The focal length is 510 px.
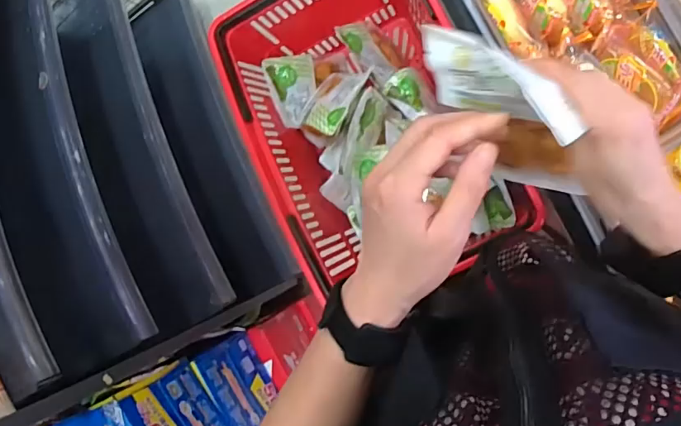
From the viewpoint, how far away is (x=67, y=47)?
4.109ft

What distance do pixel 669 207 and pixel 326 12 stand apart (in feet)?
2.123

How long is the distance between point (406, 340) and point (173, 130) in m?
1.432

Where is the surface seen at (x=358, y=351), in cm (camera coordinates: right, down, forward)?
(0.8, 8.7, 31.5)

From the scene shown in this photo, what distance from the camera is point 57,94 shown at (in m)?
0.829

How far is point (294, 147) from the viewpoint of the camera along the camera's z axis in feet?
2.622

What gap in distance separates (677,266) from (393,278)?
0.613 ft

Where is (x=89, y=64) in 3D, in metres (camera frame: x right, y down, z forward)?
(-0.698, -0.352, 1.205)

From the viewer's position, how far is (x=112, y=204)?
1.261m

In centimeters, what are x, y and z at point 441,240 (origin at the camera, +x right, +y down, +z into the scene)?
(5.6, 1.5, 28.1)

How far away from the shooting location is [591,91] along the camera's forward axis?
277 millimetres

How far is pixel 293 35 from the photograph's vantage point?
0.820 metres

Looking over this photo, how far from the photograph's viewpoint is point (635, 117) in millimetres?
270

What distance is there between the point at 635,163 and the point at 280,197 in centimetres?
52.2

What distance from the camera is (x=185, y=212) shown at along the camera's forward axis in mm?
1081

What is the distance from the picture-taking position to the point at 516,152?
373 mm
